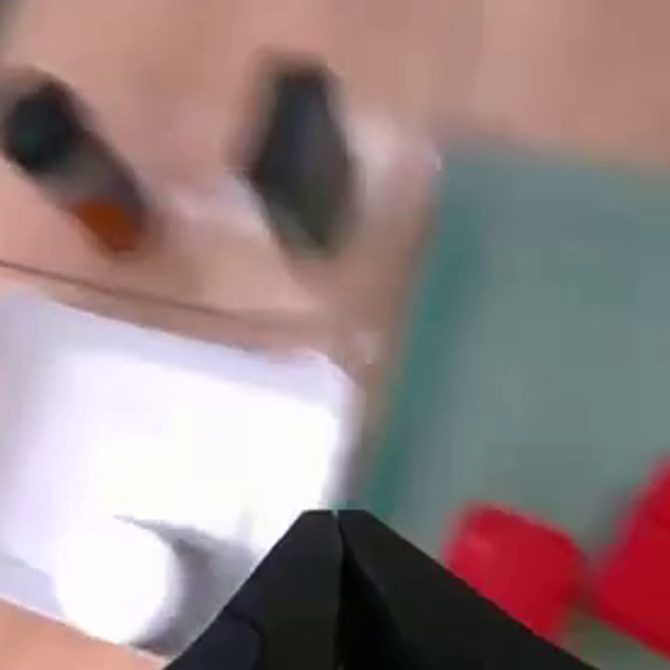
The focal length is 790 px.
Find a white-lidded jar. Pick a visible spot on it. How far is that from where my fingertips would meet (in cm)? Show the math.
Where the fingertips would meet: at (329, 558), depth ≈ 11.0 cm
White-lidded jar: at (110, 571), depth ≈ 29.2 cm
Forward = object depth − fingertip depth = 29.2 − 11.0 = 18.2 cm
Right of the fingertips ≈ -6.4 cm
Down from the fingertips ≈ 3.7 cm
Straight-line distance = √(forward² + right² + down²) = √(18.2² + (-6.4)² + 3.7²) = 19.6 cm
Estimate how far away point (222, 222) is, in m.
0.439
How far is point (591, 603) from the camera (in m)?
0.283
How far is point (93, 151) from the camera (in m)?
0.391
